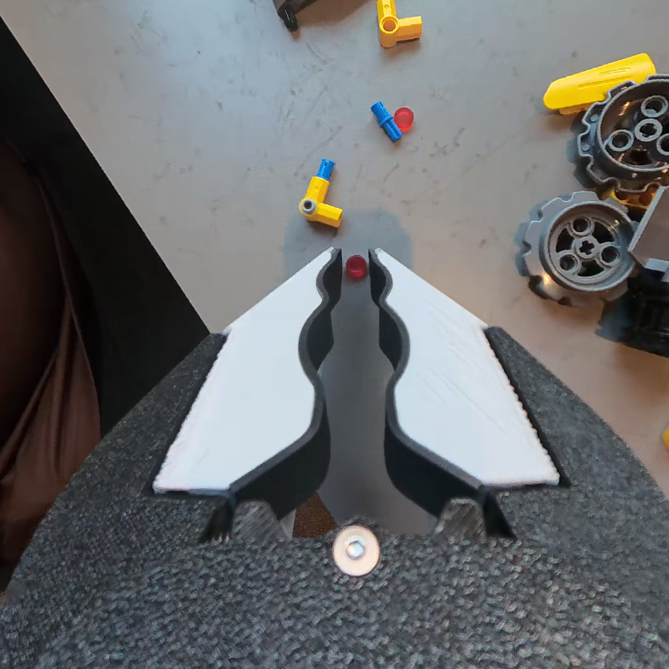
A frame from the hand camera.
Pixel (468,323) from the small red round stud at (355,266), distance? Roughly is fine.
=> 7 cm
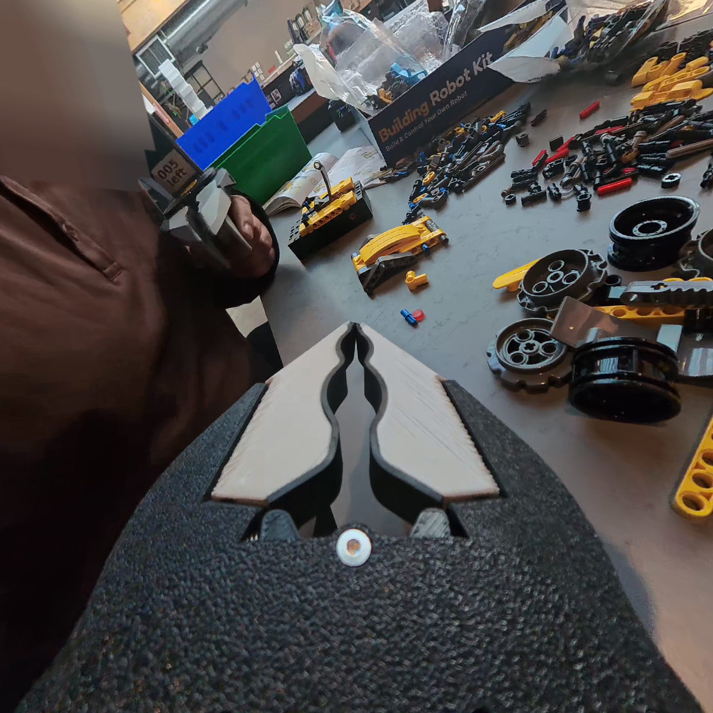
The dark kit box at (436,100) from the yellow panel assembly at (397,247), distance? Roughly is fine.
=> 24 cm
